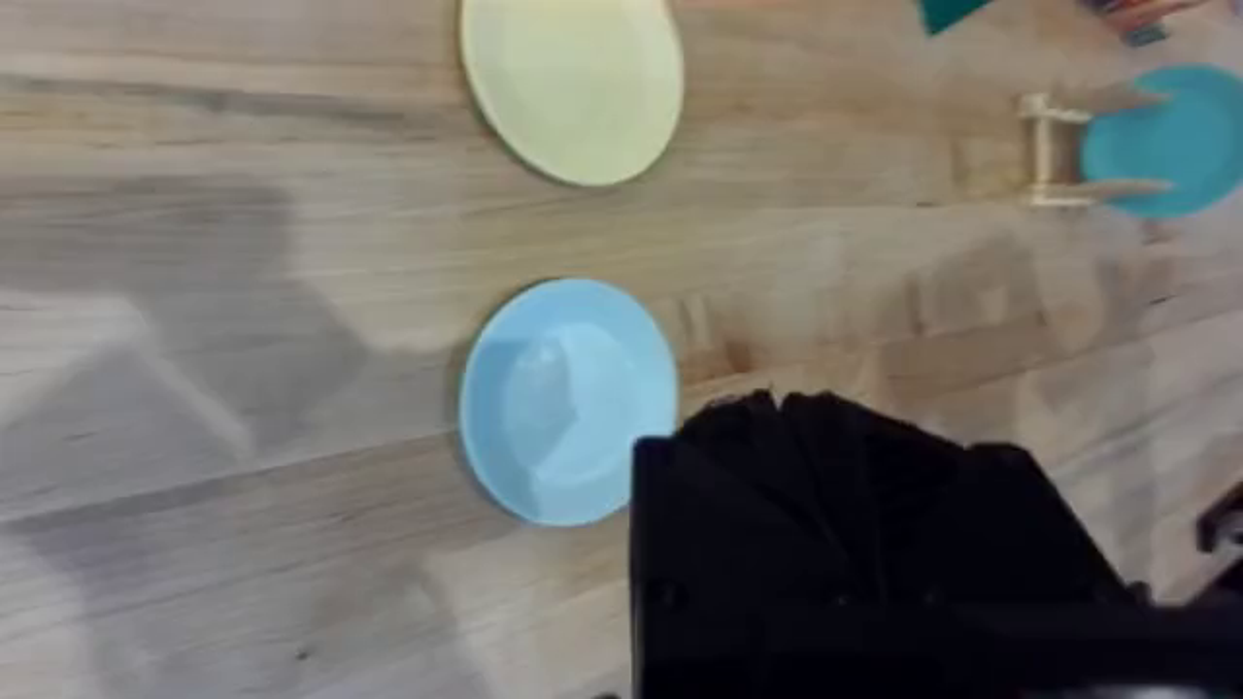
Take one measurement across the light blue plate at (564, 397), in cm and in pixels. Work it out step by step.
Actual span: about 11.4 cm
Opposite edges: (500, 505), (628, 294)
Span in the image = sqrt((628 - 500)^2 + (505 - 294)^2) = 247 px
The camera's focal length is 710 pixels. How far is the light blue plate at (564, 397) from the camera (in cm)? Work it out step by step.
Distance = focal length * actual span / span in the image = 710 * 11.4 / 247 = 32.8 cm
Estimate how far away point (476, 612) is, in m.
0.315
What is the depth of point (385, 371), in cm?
28.7
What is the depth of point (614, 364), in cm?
34.3
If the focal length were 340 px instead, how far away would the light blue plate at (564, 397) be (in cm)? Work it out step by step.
Distance = focal length * actual span / span in the image = 340 * 11.4 / 247 = 15.7 cm
